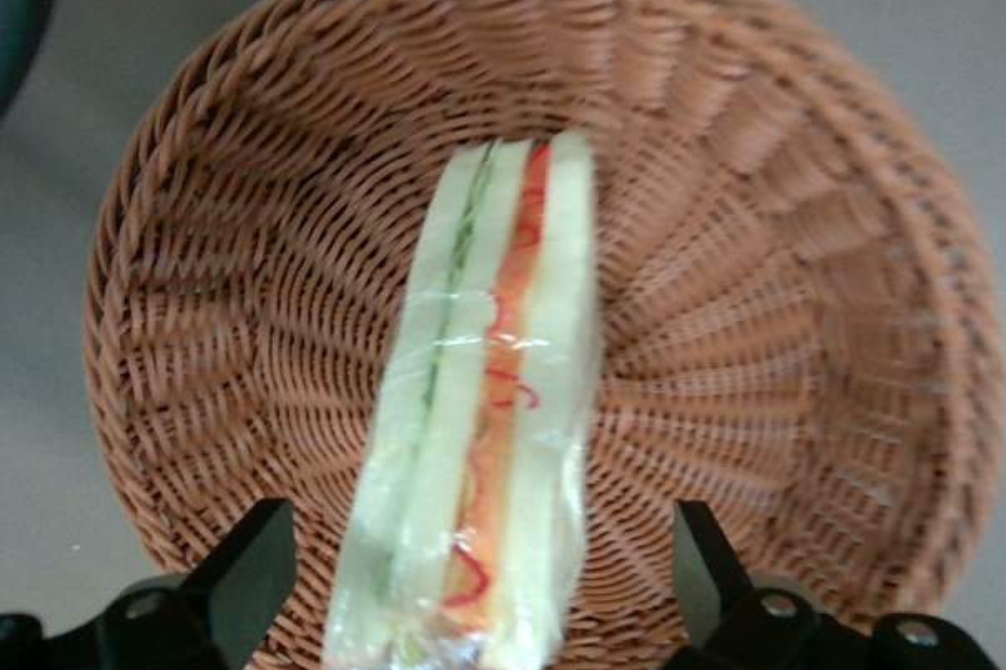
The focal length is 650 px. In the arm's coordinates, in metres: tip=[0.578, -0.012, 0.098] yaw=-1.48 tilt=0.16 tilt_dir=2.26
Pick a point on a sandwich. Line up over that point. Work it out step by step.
Sandwich: at (493, 444)
Going straight down, the gripper lands at: (488, 509)
Offset right in the picture ~ 0.003 m
Offset up in the picture ~ 0.020 m
Picture right, in the arm's axes = (cos(yaw), sin(yaw)) = (cos(-1.48), sin(-1.48)) = (0.091, -0.996)
Picture up, in the arm's axes = (-sin(yaw), cos(yaw)) = (0.996, 0.091)
Move = offset right * picture right + offset up * picture up = 0.003 * (0.091, -0.996) + 0.020 * (0.996, 0.091) = (0.020, -0.001) m
Target = tip + move = (0.578, -0.012) + (0.020, -0.001) = (0.598, -0.013) m
Distance to move = sqrt(0.020**2 + (-0.001)**2) = 0.02002 m
Lined up to begin with (within 0.02 m)? 0.02002 >= 0.02, so no
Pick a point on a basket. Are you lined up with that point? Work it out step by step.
Basket: at (780, 328)
Going straight down, the gripper lands at: (488, 509)
Offset right in the picture ~ 0.088 m
Offset up in the picture ~ 0.026 m
Picture right, in the arm's axes = (cos(yaw), sin(yaw)) = (cos(-1.48), sin(-1.48)) = (0.091, -0.996)
Picture up, in the arm's axes = (-sin(yaw), cos(yaw)) = (0.996, 0.091)
Move = offset right * picture right + offset up * picture up = 0.088 * (0.091, -0.996) + 0.026 * (0.996, 0.091) = (0.034, -0.085) m
Target = tip + move = (0.578, -0.012) + (0.034, -0.085) = (0.612, -0.097) m
Distance to move = sqrt(0.034**2 + (-0.085)**2) = 0.092 m
Lined up (within 0.02 m)? 0.092 >= 0.02, so no
